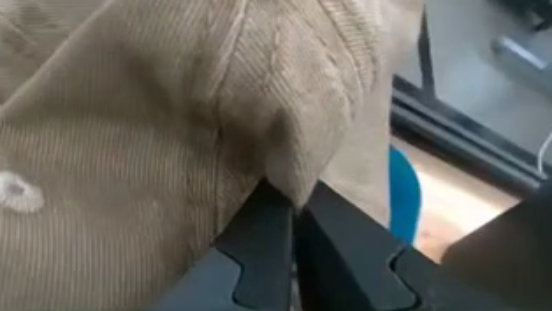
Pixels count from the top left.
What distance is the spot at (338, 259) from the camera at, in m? 0.075 metres.
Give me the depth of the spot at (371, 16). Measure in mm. That's 107 millimetres.
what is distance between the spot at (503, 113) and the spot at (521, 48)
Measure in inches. I get 22.2 inches.
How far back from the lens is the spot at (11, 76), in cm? I'd estimate 13.8 centimetres.
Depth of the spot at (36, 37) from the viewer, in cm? I'd estimate 14.0 centimetres.
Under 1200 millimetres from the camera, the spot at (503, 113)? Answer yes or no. No.
